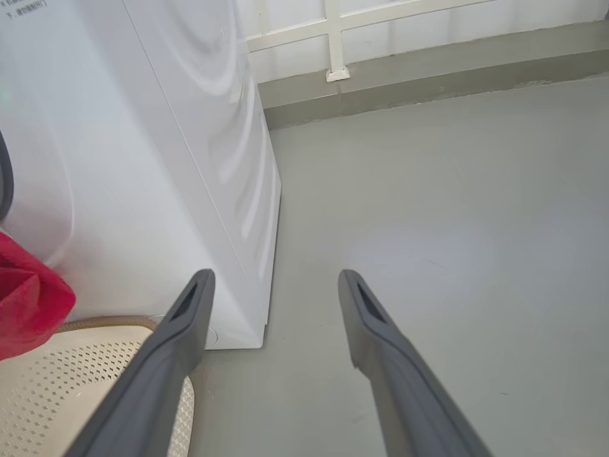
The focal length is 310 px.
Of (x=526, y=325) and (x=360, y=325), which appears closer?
(x=360, y=325)

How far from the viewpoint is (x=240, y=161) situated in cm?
41.6

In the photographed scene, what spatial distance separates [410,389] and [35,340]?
34.5 cm

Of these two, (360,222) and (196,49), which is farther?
(360,222)

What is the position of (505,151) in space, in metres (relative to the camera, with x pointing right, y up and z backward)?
(0.416, 0.161, -0.699)

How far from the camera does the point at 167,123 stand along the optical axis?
0.235m

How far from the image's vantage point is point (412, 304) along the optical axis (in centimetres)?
47.5

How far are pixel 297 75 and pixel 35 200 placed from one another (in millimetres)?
915

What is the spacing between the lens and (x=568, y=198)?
573mm

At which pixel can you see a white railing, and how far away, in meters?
(332, 38), 0.896 meters

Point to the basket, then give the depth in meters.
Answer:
(70, 374), 0.428 meters

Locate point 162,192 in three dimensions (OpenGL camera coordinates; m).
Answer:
(-0.115, 0.029, -0.240)

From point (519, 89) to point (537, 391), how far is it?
79.0 centimetres

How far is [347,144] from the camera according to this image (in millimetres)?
827

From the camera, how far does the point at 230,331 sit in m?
0.402

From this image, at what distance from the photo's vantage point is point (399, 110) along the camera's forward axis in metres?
0.905

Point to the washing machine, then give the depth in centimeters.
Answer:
(165,158), 22.8 centimeters

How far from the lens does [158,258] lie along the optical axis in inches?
11.74

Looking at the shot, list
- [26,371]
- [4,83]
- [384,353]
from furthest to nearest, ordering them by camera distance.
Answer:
[26,371]
[4,83]
[384,353]

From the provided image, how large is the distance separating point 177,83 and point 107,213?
0.130m
